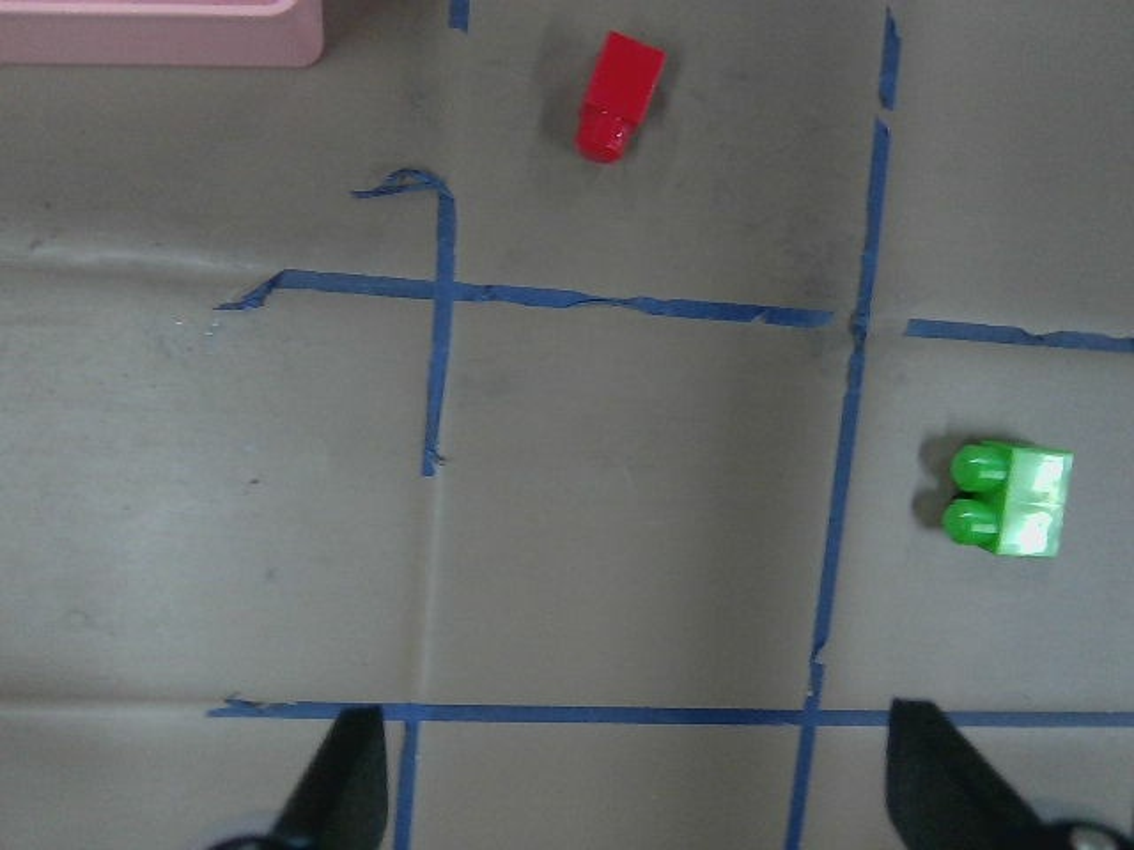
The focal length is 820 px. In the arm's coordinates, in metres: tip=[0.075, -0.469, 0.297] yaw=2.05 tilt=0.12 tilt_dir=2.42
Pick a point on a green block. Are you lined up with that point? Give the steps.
Green block: at (1005, 512)
Going straight down, the gripper lands at: (530, 492)
Gap right in the picture ≈ 0.265 m
Gap up in the picture ≈ -0.016 m
Picture right, in the arm's axes = (cos(yaw), sin(yaw)) = (cos(2.05), sin(2.05)) = (-0.461, 0.887)
Picture up, in the arm's axes = (-sin(yaw), cos(yaw)) = (-0.887, -0.461)
Move = gap right × picture right + gap up × picture up = 0.265 × (-0.461, 0.887) + (-0.016) × (-0.887, -0.461) = (-0.108, 0.242) m
Goal = tip + move = (0.075, -0.469) + (-0.108, 0.242) = (-0.033, -0.227) m
Distance to move = √((-0.108)² + 0.242²) = 0.265 m
Lined up (within 0.02 m)? 0.265 ≥ 0.02, so no
